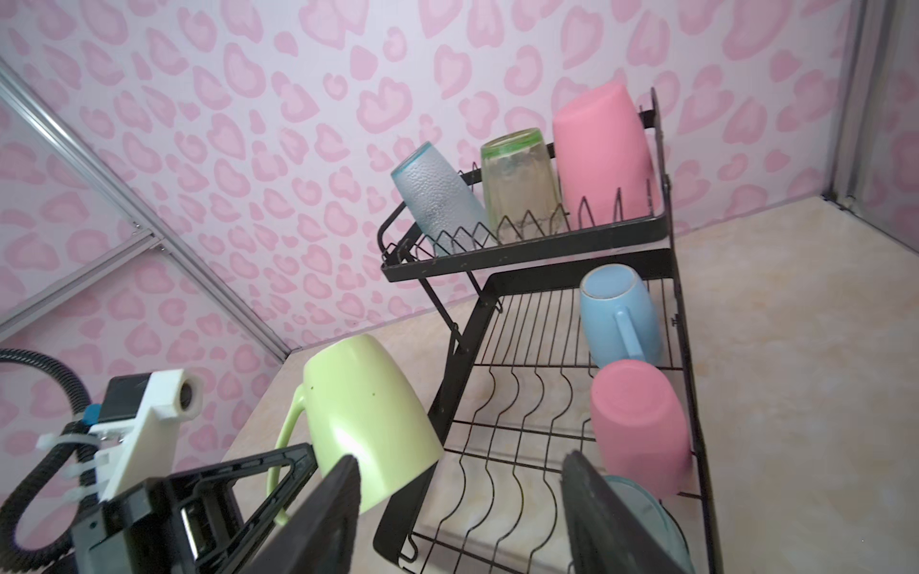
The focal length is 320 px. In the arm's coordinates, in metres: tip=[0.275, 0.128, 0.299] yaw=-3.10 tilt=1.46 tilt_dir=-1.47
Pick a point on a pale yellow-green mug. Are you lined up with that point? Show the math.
Pale yellow-green mug: at (355, 395)
Where the gripper would land if lowered vertically: below the image
Error right in the image: about -0.099 m
Error up in the image: about 0.092 m
Image right, in the arm's axes = (cos(yaw), sin(yaw)) = (cos(-3.10), sin(-3.10)) = (-0.999, -0.042)
Image up, in the arm's axes = (-sin(yaw), cos(yaw)) = (0.042, -0.999)
Move = error right * image right + error up * image up = -0.099 * (-0.999, -0.042) + 0.092 * (0.042, -0.999) = (0.103, -0.088) m
Target = tip + move = (0.275, 0.128) + (0.103, -0.088) = (0.378, 0.040) m
Length of the move = sqrt(0.103^2 + (-0.088)^2) = 0.135 m
Lined up (within 0.02 m)? 0.135 >= 0.02, so no
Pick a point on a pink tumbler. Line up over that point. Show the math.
Pink tumbler: at (636, 409)
Where the gripper would land if lowered vertically: below the image
Error right in the image: about 0.072 m
Error up in the image: about 0.108 m
Image right, in the arm's axes = (cos(yaw), sin(yaw)) = (cos(-3.10), sin(-3.10)) = (-0.999, -0.042)
Image up, in the arm's axes = (-sin(yaw), cos(yaw)) = (0.042, -0.999)
Move = error right * image right + error up * image up = 0.072 * (-0.999, -0.042) + 0.108 * (0.042, -0.999) = (-0.067, -0.111) m
Target = tip + move = (0.275, 0.128) + (-0.067, -0.111) = (0.208, 0.017) m
Length of the move = sqrt((-0.067)^2 + (-0.111)^2) = 0.130 m
Lined up before moving (within 0.02 m)? 0.130 >= 0.02, so no
